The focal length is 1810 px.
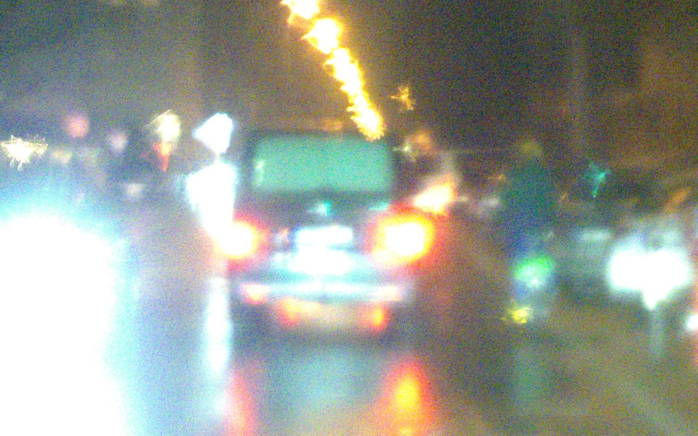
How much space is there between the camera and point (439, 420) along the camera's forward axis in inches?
397

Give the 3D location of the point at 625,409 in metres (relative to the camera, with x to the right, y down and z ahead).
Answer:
(1.63, 1.12, 10.59)

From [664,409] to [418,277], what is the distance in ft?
20.4

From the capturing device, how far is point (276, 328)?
16.5m

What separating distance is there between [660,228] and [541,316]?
3.13 meters

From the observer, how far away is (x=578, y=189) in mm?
16830

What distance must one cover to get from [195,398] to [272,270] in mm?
5491

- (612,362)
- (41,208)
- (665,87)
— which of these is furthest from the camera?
(665,87)

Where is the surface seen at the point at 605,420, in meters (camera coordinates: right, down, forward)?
(1.40, 1.10, 9.86)

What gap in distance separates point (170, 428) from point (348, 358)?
6.91m

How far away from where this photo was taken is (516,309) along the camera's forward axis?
54.6 ft

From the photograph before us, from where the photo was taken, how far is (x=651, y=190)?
54.0 feet

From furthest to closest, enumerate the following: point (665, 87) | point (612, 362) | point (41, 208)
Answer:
point (665, 87)
point (41, 208)
point (612, 362)

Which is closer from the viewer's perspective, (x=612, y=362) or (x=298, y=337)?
(x=612, y=362)

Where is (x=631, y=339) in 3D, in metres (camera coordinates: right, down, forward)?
(2.16, 0.92, 13.79)

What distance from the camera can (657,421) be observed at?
9826mm

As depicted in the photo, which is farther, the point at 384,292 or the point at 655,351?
the point at 384,292

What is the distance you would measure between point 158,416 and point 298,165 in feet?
21.9

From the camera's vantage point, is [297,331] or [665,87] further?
[665,87]

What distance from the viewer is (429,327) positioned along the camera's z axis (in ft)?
54.2

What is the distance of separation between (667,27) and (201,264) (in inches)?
1286

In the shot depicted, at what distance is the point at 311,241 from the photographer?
1652 centimetres

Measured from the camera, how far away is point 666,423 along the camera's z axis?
995 centimetres
